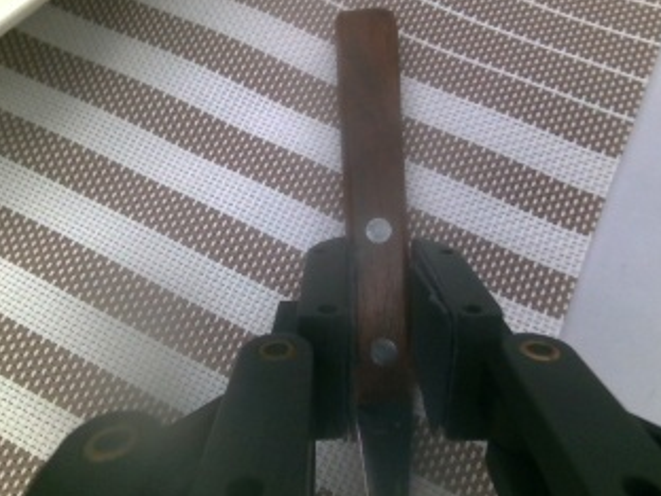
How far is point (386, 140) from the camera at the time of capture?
0.310 feet

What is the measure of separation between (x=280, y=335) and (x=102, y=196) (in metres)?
0.074

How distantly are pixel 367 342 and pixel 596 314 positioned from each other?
0.190 ft

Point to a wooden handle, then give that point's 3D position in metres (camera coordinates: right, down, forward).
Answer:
(371, 187), at (0.008, -0.012, 0.093)

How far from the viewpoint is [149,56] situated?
4.91 inches

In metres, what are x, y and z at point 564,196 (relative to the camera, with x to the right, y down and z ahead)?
(0.058, -0.013, 0.112)

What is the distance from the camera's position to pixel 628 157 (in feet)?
0.373

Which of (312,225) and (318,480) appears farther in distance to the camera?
(312,225)

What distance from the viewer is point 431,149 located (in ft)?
0.380

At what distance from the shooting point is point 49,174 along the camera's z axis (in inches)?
4.62

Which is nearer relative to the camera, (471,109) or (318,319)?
(318,319)

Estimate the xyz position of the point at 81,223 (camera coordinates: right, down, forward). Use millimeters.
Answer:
(-61, -6, 114)

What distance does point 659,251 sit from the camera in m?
0.108

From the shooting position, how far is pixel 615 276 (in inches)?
4.21

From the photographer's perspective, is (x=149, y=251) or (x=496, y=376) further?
(x=149, y=251)

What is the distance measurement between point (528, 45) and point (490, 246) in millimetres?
58

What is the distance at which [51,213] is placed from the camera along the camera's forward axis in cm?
11.5

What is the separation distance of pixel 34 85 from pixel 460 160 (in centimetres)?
11.4
